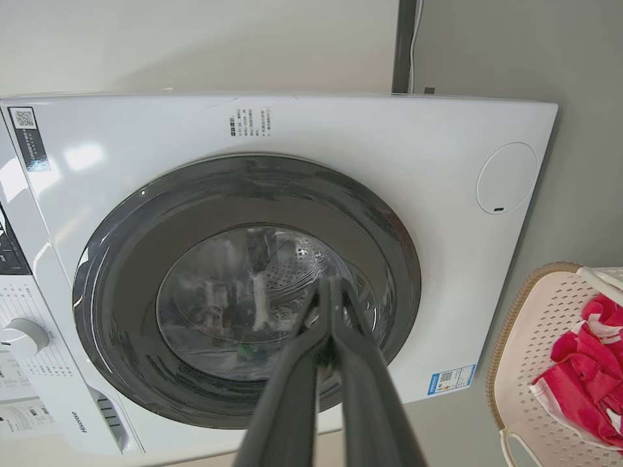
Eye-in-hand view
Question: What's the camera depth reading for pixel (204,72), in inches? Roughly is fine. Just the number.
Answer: 29

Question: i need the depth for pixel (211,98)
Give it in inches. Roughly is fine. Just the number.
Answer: 13

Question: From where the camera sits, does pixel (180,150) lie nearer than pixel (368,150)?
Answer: Yes

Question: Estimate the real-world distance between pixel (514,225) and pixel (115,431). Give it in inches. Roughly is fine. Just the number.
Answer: 31

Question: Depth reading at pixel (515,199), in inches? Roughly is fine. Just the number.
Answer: 19

